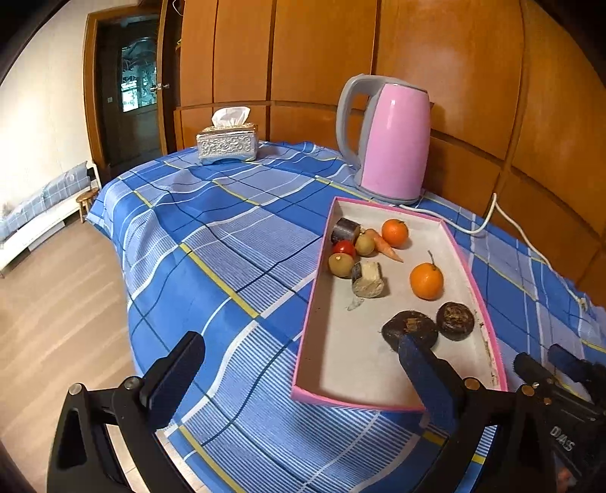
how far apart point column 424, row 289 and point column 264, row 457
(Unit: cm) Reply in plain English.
They're about 23.4 cm apart.

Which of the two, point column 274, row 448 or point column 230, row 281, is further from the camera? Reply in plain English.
Probably point column 230, row 281.

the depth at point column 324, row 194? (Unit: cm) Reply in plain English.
Approximately 42.7 cm.

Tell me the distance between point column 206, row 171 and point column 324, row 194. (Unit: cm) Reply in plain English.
roughly 32.4 cm

